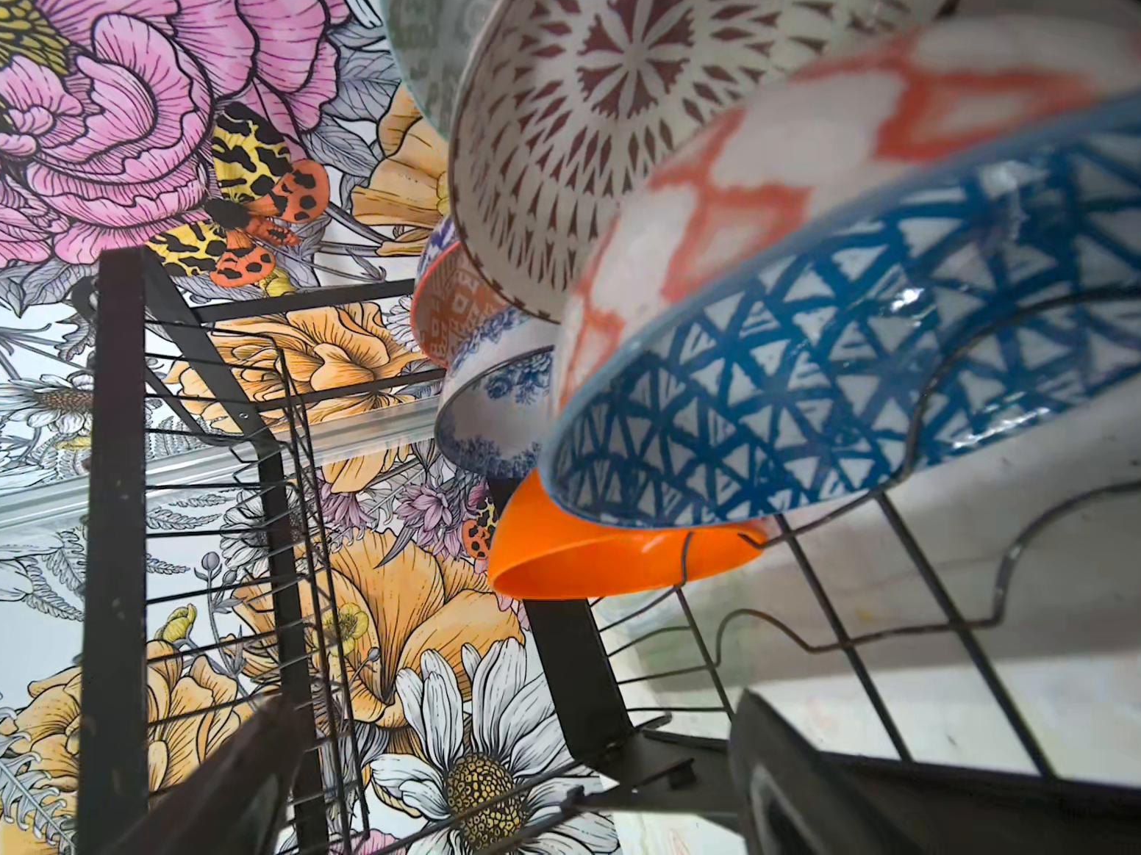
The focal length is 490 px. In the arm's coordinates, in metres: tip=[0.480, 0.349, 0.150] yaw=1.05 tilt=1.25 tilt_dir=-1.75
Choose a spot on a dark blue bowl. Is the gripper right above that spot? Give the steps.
Dark blue bowl: at (814, 372)
Where the gripper would land: (963, 536)
Error right in the picture ≈ -0.047 m
Error up in the picture ≈ 0.016 m
Picture right, in the arm's axes = (cos(yaw), sin(yaw)) = (cos(1.05), sin(1.05)) = (0.498, 0.867)
Picture up, in the arm's axes = (-sin(yaw), cos(yaw)) = (-0.867, 0.498)
Move = error right × picture right + error up × picture up = -0.047 × (0.498, 0.867) + 0.016 × (-0.867, 0.498) = (-0.037, -0.033) m
Goal = tip + move = (0.480, 0.349) + (-0.037, -0.033) = (0.443, 0.316) m
Length of the move = √((-0.037)² + (-0.033)²) = 0.050 m
Lined up (within 0.02 m)? 0.050 ≥ 0.02, so no
